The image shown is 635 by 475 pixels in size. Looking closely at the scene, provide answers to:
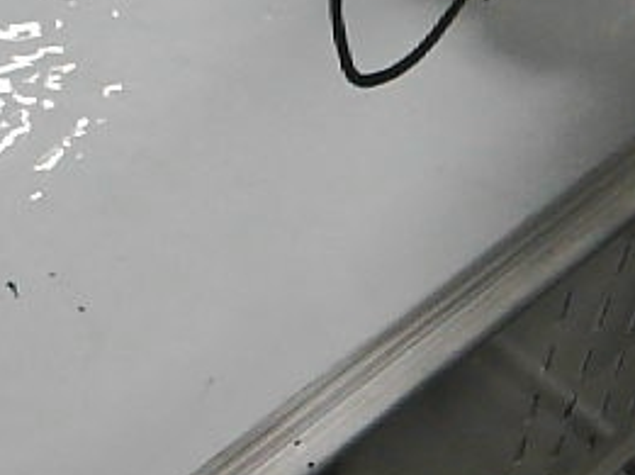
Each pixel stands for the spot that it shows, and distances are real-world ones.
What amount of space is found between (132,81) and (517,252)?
0.123 meters

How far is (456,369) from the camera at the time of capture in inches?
12.91

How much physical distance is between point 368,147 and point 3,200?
0.321 ft

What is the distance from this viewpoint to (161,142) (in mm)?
278

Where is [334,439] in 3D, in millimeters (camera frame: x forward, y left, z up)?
(303, -4, -51)

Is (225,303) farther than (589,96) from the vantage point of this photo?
No

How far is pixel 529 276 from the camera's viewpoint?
0.335m

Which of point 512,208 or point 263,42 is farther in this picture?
point 512,208

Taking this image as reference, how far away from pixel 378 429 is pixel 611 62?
0.127 meters

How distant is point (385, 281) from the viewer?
0.315 m

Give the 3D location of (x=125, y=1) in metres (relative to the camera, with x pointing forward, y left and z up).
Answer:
(0.270, 0.044, 0.053)

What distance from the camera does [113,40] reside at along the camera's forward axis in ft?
0.883

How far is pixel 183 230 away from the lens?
28.2 cm

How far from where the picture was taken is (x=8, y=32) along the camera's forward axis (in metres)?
0.256

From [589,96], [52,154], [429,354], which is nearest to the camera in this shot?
[52,154]

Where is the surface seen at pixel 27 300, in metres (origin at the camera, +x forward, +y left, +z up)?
(0.261, 0.064, -0.014)

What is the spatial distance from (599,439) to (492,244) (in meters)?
0.437

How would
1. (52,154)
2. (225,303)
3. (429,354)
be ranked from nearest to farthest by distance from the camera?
1. (52,154)
2. (225,303)
3. (429,354)

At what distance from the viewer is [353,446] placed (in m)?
0.307

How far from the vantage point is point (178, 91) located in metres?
0.279

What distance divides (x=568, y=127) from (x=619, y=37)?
0.104 feet

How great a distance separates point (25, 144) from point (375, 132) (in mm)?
94
